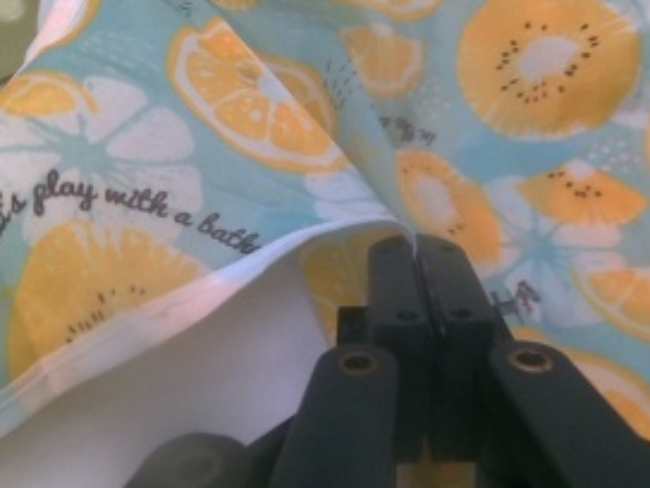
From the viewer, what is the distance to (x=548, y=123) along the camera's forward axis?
13.5 centimetres

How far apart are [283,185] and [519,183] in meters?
0.060

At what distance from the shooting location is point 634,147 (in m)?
0.131

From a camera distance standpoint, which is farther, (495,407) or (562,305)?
(562,305)

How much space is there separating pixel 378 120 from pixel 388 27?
0.029 metres

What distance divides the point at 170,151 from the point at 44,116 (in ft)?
0.085

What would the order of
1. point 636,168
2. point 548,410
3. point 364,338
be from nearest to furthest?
1. point 548,410
2. point 364,338
3. point 636,168

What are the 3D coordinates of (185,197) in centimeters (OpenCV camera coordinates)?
(-2.7, -0.9, 10.3)

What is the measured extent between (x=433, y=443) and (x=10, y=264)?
8.4 centimetres

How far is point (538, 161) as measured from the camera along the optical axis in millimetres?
131

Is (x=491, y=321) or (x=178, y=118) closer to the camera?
(x=491, y=321)

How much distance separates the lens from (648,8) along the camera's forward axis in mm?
141

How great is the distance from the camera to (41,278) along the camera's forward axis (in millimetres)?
100

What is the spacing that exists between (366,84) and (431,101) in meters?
0.018

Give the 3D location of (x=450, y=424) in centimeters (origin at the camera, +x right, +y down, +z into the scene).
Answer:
(1.9, 2.8, 7.8)

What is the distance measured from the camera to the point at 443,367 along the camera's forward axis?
0.078 meters

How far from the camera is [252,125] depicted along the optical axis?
0.380ft

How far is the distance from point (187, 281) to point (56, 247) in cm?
2.6

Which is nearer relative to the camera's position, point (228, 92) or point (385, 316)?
point (385, 316)

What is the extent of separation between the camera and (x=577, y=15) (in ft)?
0.463

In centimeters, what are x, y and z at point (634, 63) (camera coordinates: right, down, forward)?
(8.5, -5.0, 13.7)

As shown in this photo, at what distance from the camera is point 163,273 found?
0.097 metres

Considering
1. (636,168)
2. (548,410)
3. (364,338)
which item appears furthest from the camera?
(636,168)
